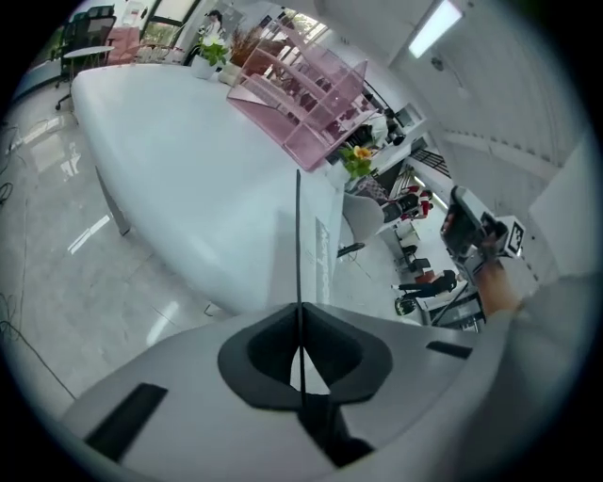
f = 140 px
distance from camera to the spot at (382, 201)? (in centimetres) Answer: Approximately 278.0 cm.
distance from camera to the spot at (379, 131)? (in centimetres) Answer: Approximately 144.3 cm.
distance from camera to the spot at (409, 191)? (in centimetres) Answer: Approximately 211.7 cm.
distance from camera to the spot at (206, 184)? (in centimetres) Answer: Approximately 16.3 cm.
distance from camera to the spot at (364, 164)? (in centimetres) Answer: Approximately 36.4 cm.
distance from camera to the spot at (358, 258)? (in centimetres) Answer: Approximately 223.3 cm.
